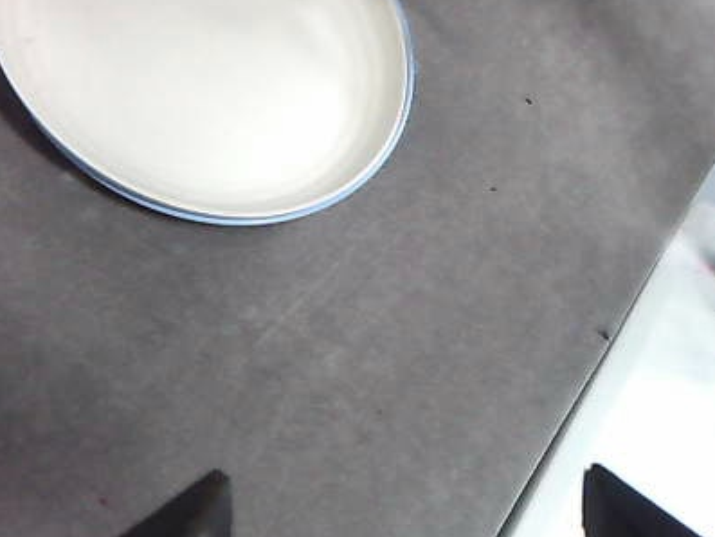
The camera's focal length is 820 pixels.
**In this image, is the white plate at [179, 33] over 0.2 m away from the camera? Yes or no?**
Yes

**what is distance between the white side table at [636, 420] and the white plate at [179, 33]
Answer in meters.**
The distance separating the white side table at [636, 420] and the white plate at [179, 33] is roughly 0.321 m.

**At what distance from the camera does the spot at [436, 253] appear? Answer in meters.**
The image puts the spot at [436, 253] at a depth of 0.444 m.

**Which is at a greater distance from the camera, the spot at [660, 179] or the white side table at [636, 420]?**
In terms of distance to the camera, between the spot at [660, 179] and the white side table at [636, 420] the larger belongs to the spot at [660, 179].

